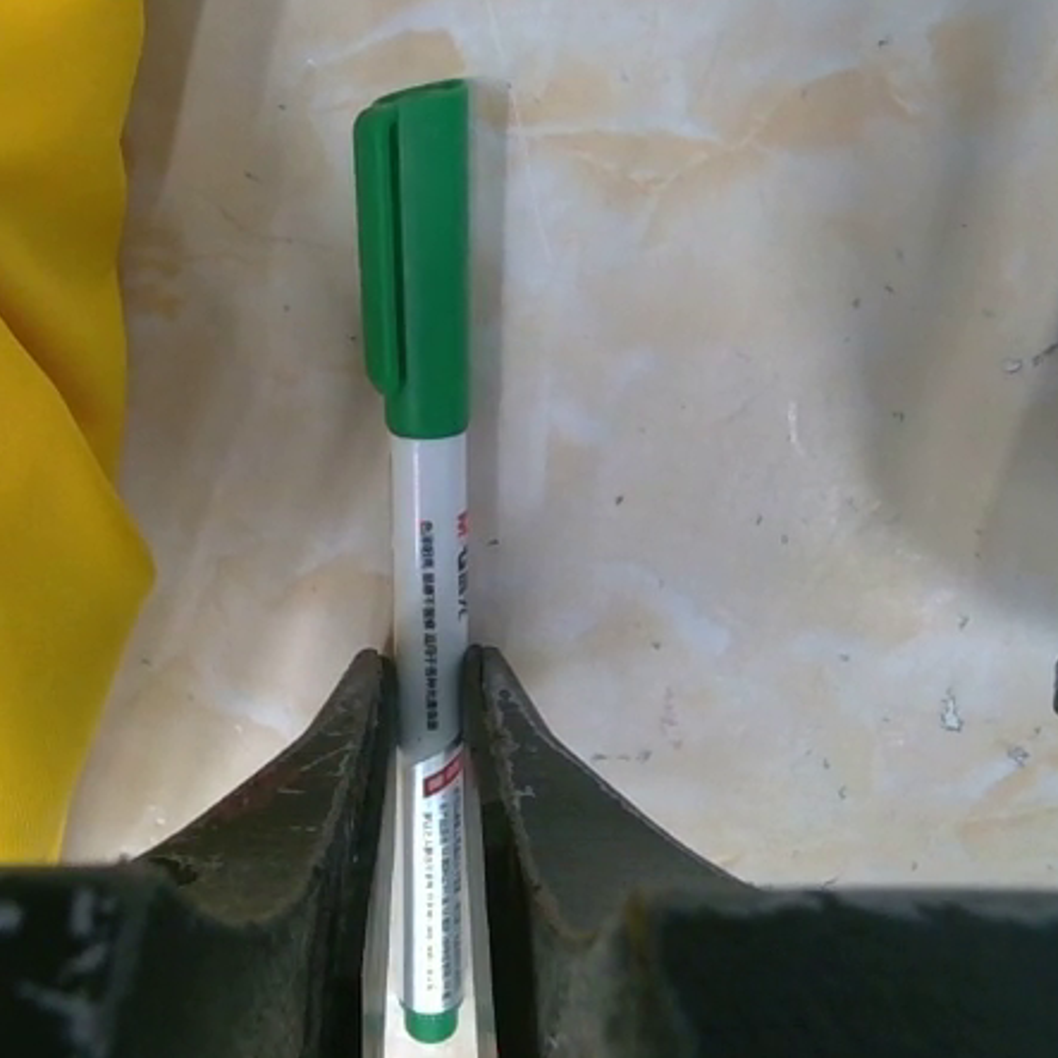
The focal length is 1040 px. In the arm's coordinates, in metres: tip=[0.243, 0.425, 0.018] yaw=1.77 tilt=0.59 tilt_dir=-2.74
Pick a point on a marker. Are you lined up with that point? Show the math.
Marker: at (409, 134)
Spot straight below the gripper: (436, 667)
Gap right in the picture ≈ -0.002 m
Gap up in the picture ≈ 0.072 m
Picture right, in the arm's axes = (cos(yaw), sin(yaw)) = (cos(1.77), sin(1.77)) = (-0.198, 0.980)
Picture up, in the arm's axes = (-sin(yaw), cos(yaw)) = (-0.980, -0.198)
Move = gap right × picture right + gap up × picture up = -0.002 × (-0.198, 0.980) + 0.072 × (-0.980, -0.198) = (-0.070, -0.016) m
Goal = tip + move = (0.243, 0.425) + (-0.070, -0.016) = (0.173, 0.409) m
Length of the move = √((-0.070)² + (-0.016)²) = 0.072 m
Lined up (within 0.02 m)? 0.072 ≥ 0.02, so no
